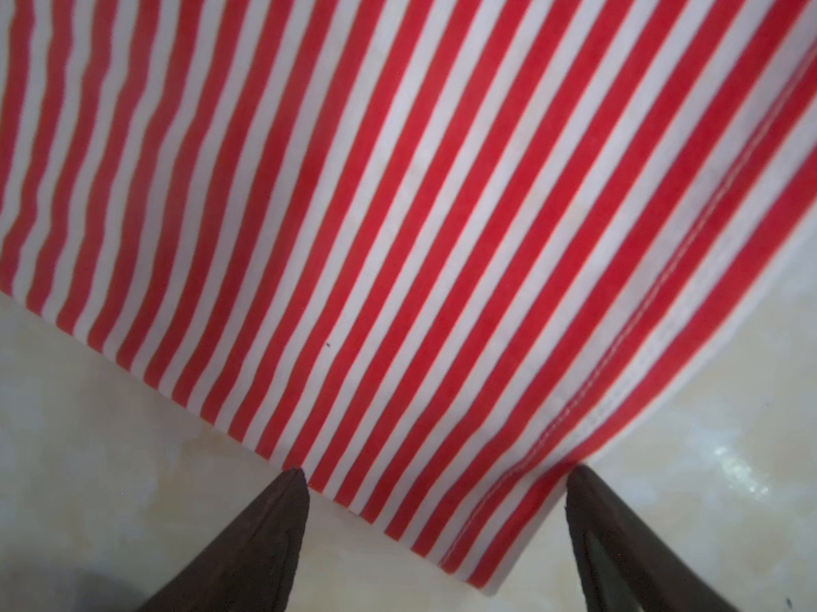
Only counting the approach direction, the striped cloth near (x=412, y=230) is forward of the fingertip plane by 1 inch.
In the gripper's camera frame, the direction toward the striped cloth is up.
